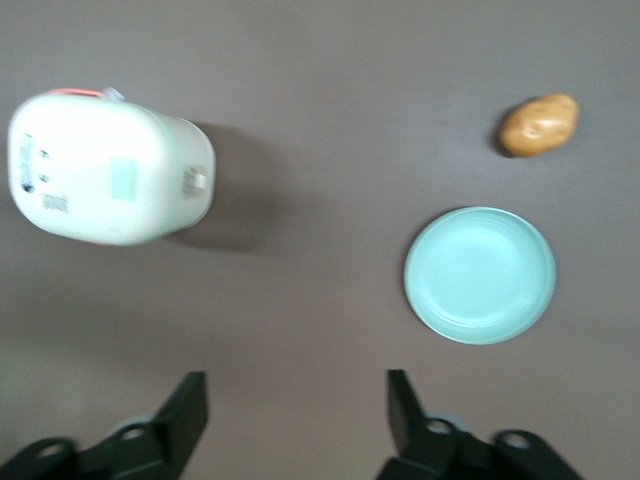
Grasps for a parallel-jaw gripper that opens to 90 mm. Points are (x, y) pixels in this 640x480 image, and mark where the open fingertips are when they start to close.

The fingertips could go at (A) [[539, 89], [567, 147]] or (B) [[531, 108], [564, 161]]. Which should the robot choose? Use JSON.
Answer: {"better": "A", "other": "finger_hits_object"}

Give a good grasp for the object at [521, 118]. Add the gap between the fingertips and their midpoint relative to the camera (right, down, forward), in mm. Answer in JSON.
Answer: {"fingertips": [[523, 96], [546, 159]], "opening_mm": 87, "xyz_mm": [274, -146, 497]}

